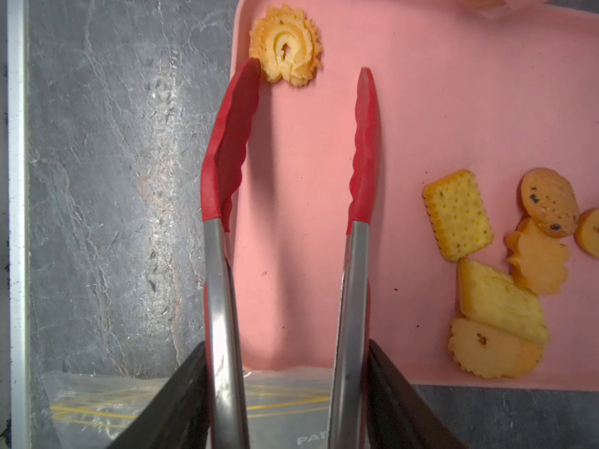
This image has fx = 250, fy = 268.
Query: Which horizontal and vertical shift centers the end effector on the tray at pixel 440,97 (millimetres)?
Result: Shift it 94 mm to the right and 80 mm up.
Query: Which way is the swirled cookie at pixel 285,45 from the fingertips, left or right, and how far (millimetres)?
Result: It comes to 3 mm to the left.
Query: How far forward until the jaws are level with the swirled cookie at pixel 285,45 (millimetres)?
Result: Roughly 111 mm ahead of the tips.
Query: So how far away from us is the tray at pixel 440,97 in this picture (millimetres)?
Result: 158 mm, roughly.
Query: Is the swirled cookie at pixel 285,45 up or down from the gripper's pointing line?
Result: In the gripper's frame, pointing straight at the swirled cookie at pixel 285,45 requires the gripper to move up.
